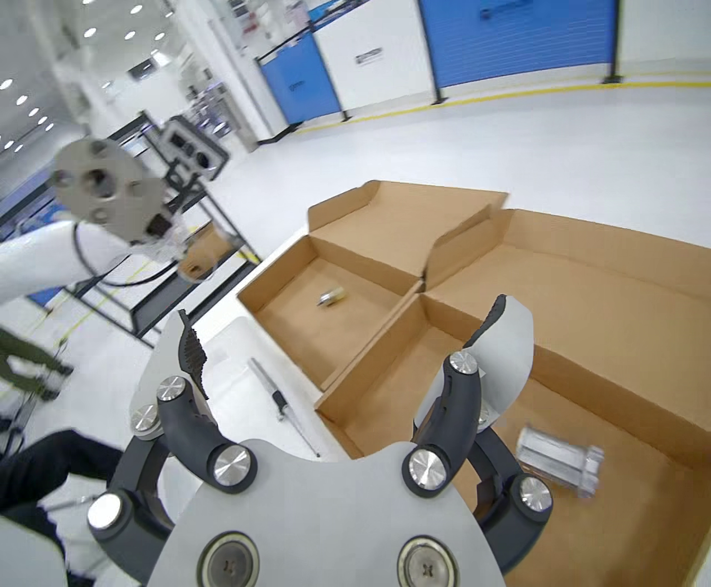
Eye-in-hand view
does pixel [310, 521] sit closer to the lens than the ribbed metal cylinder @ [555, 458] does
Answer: yes
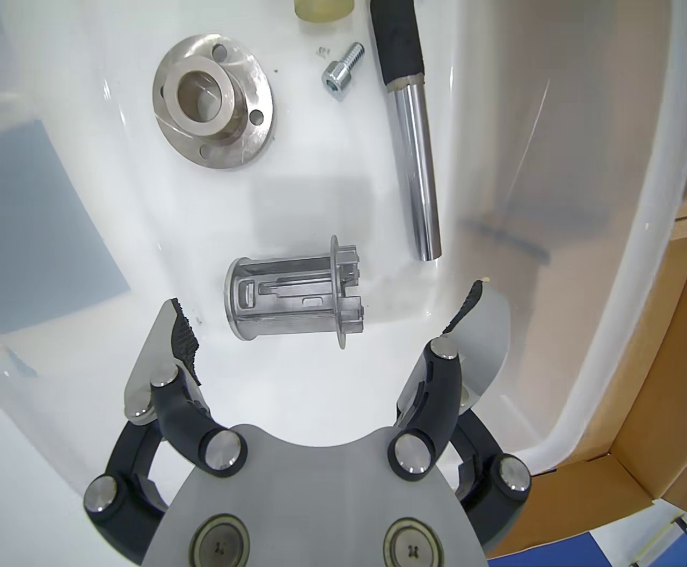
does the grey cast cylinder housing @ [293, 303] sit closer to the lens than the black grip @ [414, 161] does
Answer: yes
